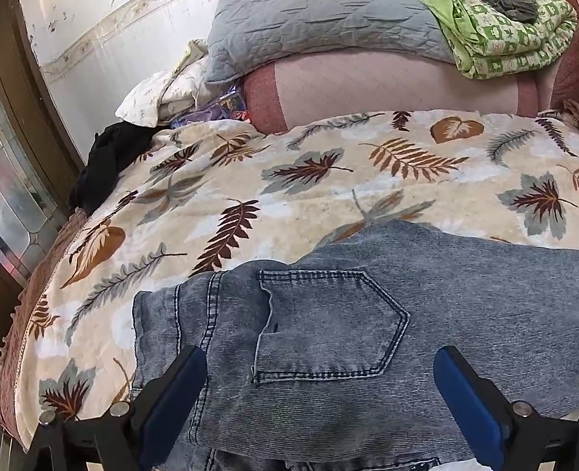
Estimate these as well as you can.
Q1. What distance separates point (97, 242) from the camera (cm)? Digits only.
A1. 44.1

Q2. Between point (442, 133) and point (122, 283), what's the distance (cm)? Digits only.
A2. 63.1

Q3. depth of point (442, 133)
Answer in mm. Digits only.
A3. 499

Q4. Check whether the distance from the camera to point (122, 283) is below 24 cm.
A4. no

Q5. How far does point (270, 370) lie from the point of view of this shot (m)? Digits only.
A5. 0.195

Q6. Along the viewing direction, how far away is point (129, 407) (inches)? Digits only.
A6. 2.6

